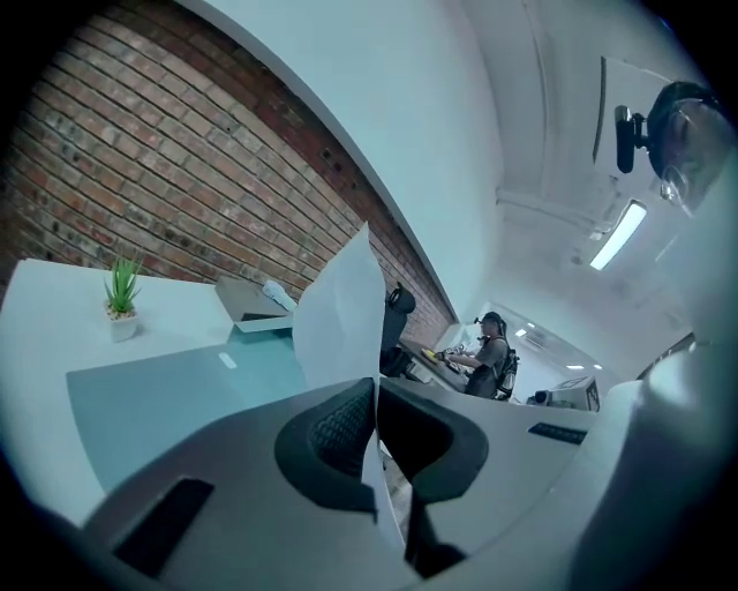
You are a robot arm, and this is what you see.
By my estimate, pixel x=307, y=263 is 78 cm from the camera.
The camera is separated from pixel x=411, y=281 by 145 cm.
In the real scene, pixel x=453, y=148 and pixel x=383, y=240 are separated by 77 cm, point to point.
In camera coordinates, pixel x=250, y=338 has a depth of 36 cm.
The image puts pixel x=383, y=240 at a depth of 103 cm.
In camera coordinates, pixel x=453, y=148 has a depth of 85 cm.
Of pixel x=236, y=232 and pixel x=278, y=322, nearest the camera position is pixel x=278, y=322.
